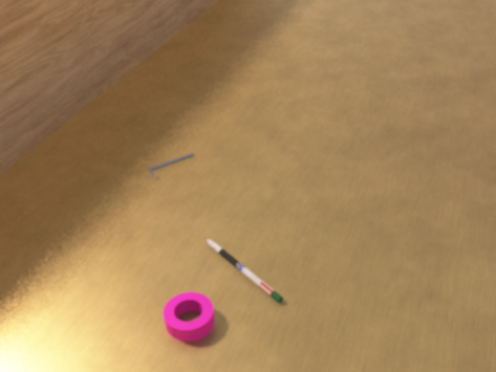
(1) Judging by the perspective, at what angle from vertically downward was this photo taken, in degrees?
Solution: 54 deg
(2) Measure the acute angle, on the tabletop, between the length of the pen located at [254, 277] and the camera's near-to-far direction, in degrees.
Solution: 39 deg
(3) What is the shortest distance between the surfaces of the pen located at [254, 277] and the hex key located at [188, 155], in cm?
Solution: 16.6 centimeters
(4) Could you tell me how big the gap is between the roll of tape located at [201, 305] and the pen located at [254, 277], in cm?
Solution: 6.3 centimeters
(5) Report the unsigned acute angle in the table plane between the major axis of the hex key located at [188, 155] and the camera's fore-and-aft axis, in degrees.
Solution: 61 deg
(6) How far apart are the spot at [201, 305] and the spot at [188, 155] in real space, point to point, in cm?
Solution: 33.2 centimeters
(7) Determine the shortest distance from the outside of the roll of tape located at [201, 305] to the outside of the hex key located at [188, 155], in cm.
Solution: 26.1 centimeters
